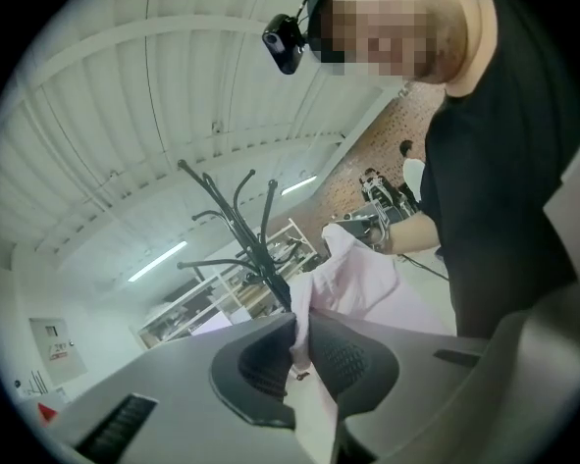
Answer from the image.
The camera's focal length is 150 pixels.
<question>depth of the spot at [234, 248]
Measure in feet. No need to be exact. Tell me briefly.</question>
<answer>That's 12 ft.</answer>
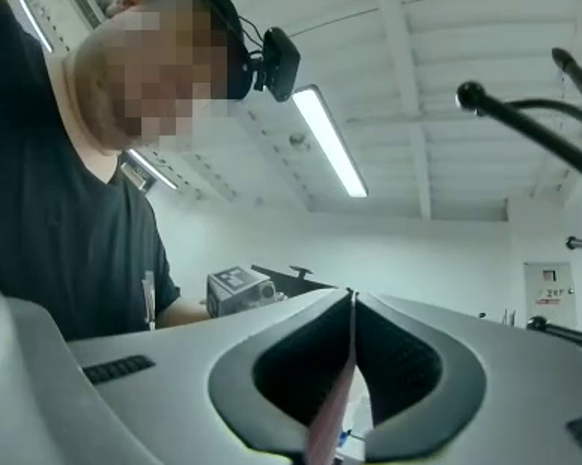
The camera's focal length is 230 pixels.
<question>depth of the spot at [399, 50]
Measure in feet. No need to be exact. Tell me briefly.</question>
<answer>That's 3 ft.</answer>
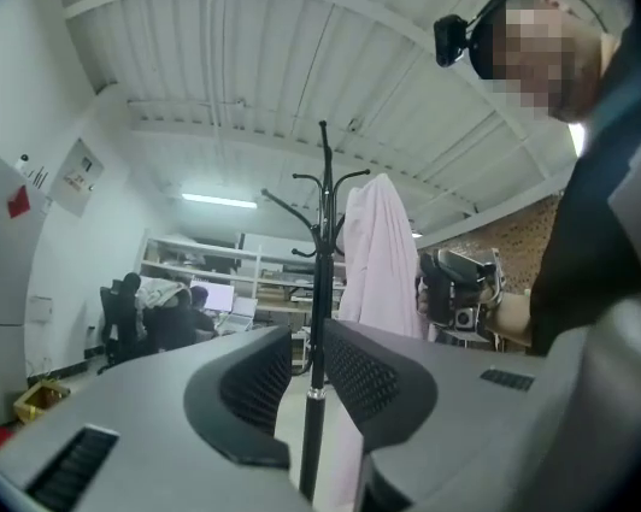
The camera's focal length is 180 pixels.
<question>depth of the spot at [252, 157]
Measure in feet. No need to be exact. Tell me briefly.</question>
<answer>That's 7 ft.</answer>
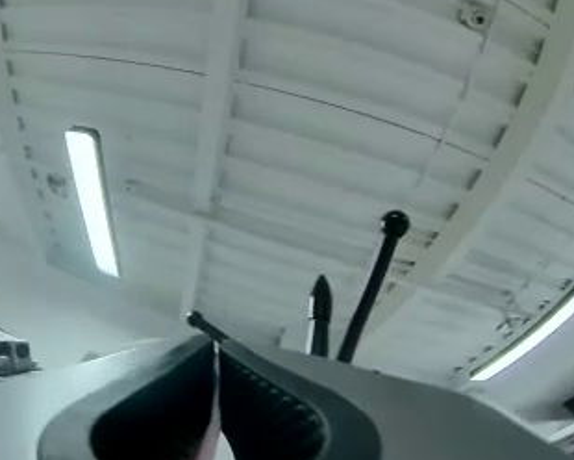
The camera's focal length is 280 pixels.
<question>depth of the spot at [404, 323]
Measure in feet. No need to be exact. Tell me briefly.</question>
<answer>That's 7 ft.</answer>
